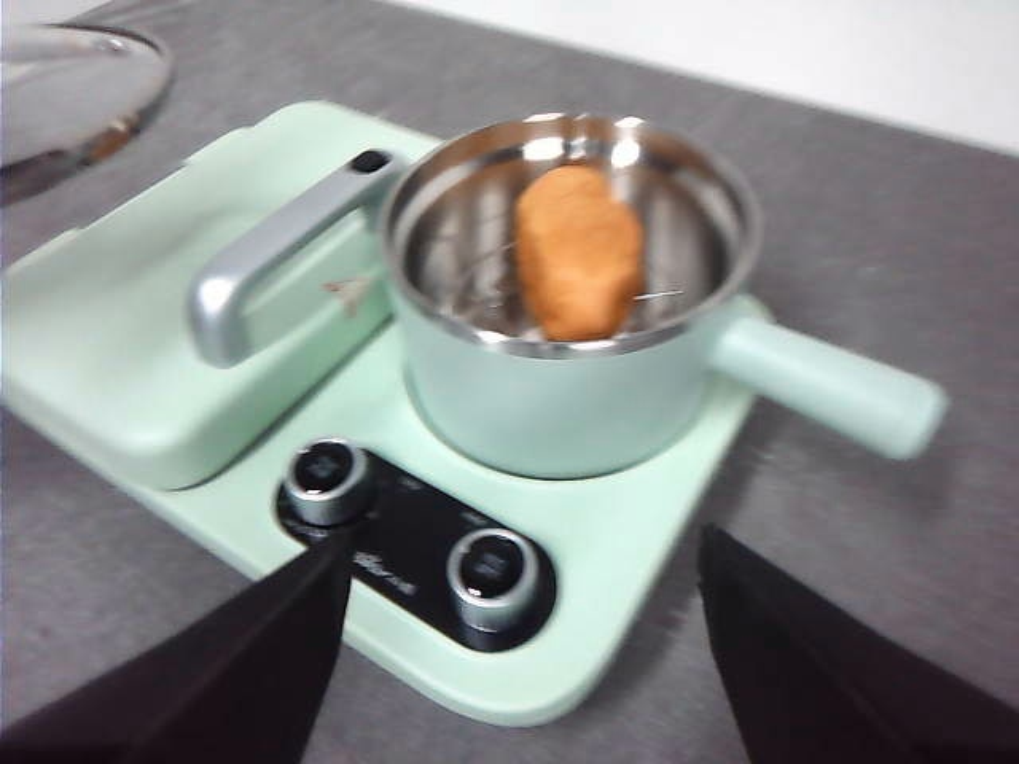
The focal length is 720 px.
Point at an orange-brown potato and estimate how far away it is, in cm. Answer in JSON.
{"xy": [577, 252], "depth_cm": 29.4}
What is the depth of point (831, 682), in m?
0.08
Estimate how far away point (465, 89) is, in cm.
66.5
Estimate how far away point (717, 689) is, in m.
0.31
